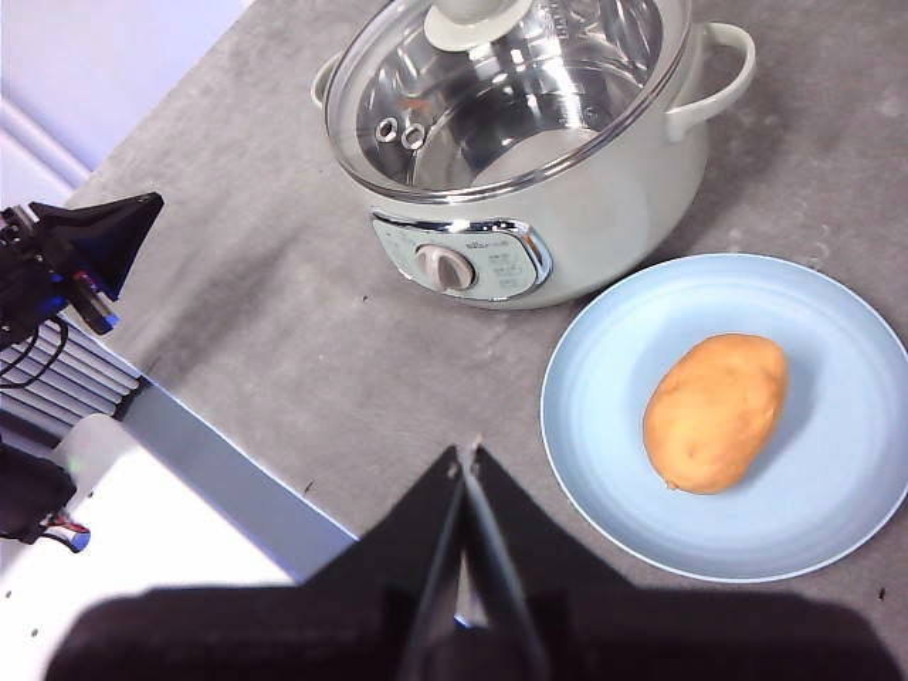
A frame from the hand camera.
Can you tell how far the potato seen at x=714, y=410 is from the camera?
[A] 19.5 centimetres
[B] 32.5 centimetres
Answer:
[B] 32.5 centimetres
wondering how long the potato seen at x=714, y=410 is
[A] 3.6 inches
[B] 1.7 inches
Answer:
[A] 3.6 inches
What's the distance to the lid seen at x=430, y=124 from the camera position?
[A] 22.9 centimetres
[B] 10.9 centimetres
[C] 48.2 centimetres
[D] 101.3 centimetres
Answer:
[C] 48.2 centimetres
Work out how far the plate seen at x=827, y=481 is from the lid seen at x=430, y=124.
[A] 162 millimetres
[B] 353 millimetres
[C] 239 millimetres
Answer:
[B] 353 millimetres
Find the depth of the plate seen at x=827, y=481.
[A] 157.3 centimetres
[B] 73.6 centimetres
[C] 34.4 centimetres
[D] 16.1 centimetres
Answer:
[C] 34.4 centimetres
